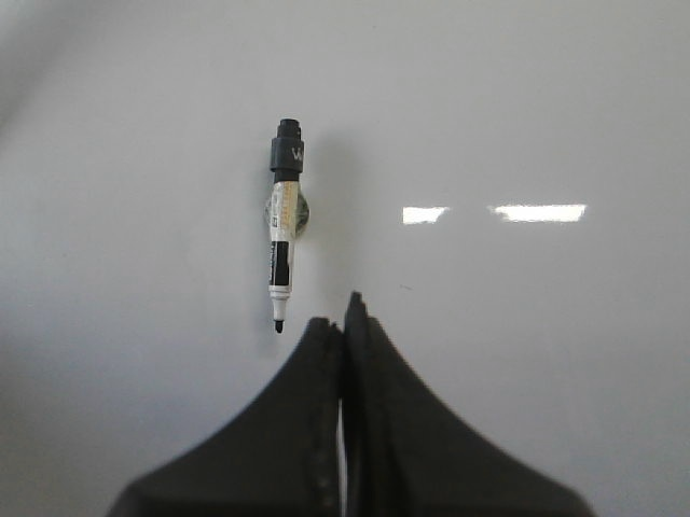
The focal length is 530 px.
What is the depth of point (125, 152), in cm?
37.3
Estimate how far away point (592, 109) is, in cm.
36.2
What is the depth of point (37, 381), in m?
0.362
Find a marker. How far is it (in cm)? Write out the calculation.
Position in the image: (286, 145)
Edges: (274, 326), (289, 120)
Size in pixels = √((289 - 274)² + (326 - 120)²) = 207 px
Actual size ≈ 13.4 cm
Depth = focal length × actual size / size in pixels = 530 × 13.4 / 207 = 34.3 cm
